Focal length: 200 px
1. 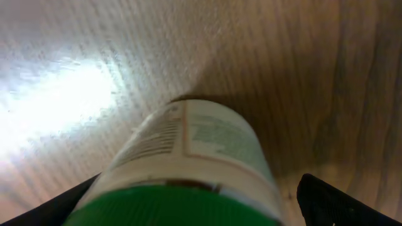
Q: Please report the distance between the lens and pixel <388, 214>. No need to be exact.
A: Approximately 12 centimetres.
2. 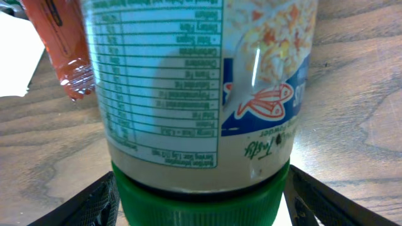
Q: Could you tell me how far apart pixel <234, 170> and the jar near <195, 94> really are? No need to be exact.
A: 3 centimetres or so.
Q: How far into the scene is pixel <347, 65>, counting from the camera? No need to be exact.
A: About 10 centimetres from the camera.
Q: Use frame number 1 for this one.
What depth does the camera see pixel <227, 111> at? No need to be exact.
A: Around 10 centimetres.
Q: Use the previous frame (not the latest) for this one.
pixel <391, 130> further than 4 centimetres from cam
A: yes
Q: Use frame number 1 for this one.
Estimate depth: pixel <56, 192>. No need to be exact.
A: The depth is 13 centimetres.
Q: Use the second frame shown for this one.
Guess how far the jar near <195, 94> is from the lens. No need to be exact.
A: Its depth is about 5 centimetres.
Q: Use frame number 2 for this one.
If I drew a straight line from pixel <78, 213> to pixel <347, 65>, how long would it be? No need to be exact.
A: About 13 centimetres apart.
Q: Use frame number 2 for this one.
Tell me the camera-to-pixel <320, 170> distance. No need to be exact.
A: The camera is 12 centimetres from pixel <320, 170>.
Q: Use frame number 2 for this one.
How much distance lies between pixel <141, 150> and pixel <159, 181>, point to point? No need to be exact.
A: It comes to 1 centimetre.
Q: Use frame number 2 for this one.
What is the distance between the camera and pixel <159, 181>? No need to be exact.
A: I'd estimate 6 centimetres.
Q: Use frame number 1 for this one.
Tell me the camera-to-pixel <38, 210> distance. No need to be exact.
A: Looks like 6 centimetres.
